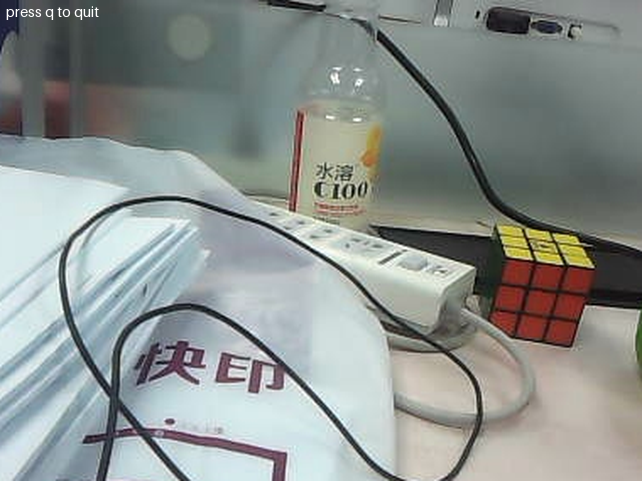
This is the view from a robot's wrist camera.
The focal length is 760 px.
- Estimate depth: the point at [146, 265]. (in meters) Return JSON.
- {"value_m": 0.362}
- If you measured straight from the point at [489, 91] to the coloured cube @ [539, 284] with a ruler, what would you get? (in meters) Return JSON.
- {"value_m": 0.235}
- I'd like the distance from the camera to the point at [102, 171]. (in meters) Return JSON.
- {"value_m": 0.475}
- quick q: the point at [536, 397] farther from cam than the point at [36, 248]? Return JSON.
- {"value": true}
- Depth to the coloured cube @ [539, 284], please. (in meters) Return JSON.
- {"value_m": 0.492}
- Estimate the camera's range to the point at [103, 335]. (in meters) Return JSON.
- {"value_m": 0.323}
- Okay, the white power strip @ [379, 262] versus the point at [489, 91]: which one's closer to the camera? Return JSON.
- {"value": "white power strip @ [379, 262]"}
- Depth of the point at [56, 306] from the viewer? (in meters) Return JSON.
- {"value_m": 0.314}
